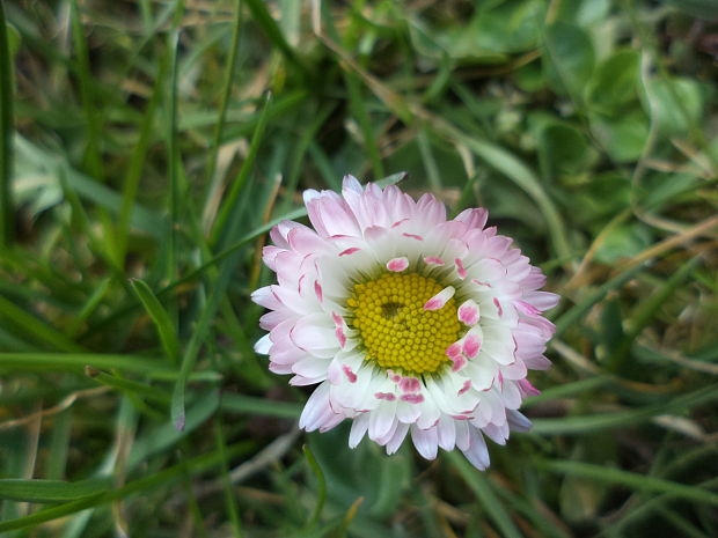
The flower head appears at a camera distance of 8 centimeters.
The vector from the green leaf at (159, 319) to the yellow disc floret at (403, 323) has a length of 2 centimeters.
Relative to the camera, the blade of grass at (139, 161) sits at a depth of 9 centimeters.
The yellow disc floret has a depth from the camera of 8 centimeters.
By my estimate, the green leaf at (159, 319) is 8 centimeters from the camera.
From the viewpoint of this photo, the narrow grass leaf at (240, 181) is 9 centimeters away.
